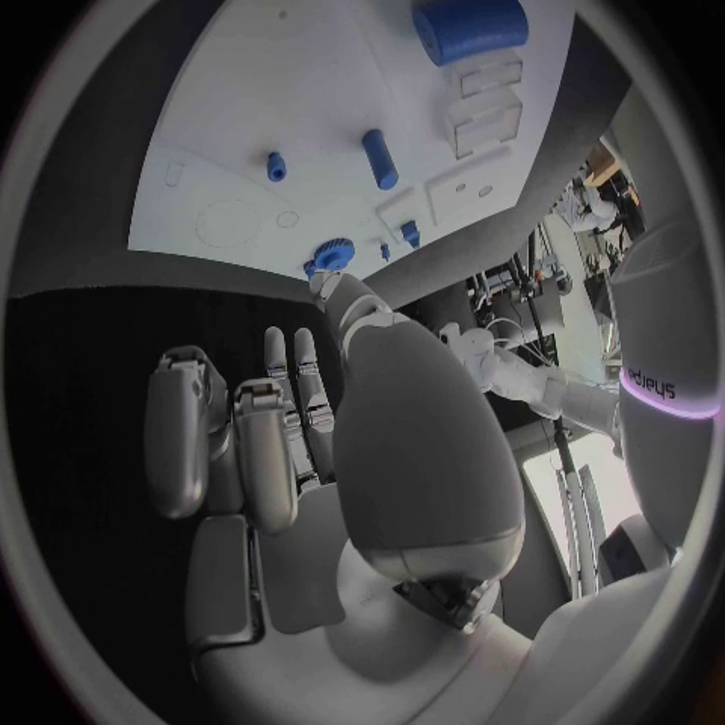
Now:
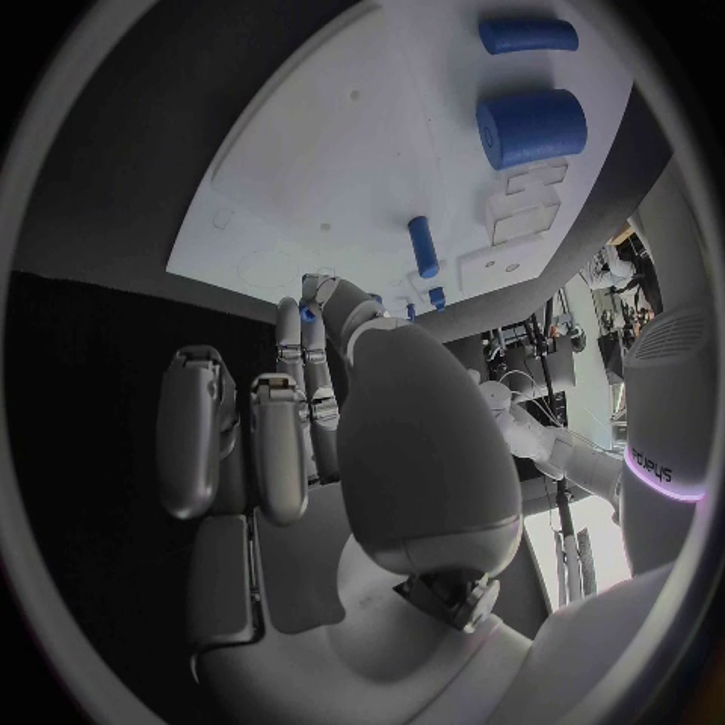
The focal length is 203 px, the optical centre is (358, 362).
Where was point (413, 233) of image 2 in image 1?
[368, 148]
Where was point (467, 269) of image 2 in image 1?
[437, 196]
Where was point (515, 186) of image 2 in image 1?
[470, 88]
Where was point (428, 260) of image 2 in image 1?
[384, 168]
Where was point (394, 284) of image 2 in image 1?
[364, 223]
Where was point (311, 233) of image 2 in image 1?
[262, 167]
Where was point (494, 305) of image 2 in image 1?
[474, 243]
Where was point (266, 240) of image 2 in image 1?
[220, 190]
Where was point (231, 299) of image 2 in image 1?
[197, 269]
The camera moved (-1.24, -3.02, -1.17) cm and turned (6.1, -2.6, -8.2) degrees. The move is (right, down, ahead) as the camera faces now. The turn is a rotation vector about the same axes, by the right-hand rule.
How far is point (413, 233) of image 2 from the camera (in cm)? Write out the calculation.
Same point in image 1: (368, 148)
Lens distortion: too large to triangulate
Depth by eye ≈ 13.8 cm
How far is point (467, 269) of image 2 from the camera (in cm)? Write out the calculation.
Same point in image 1: (437, 196)
Lens distortion: too large to triangulate
Depth by eye ≈ 23.1 cm
